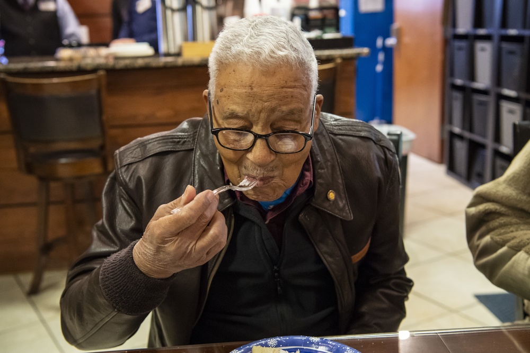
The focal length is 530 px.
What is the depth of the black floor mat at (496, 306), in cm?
216.4
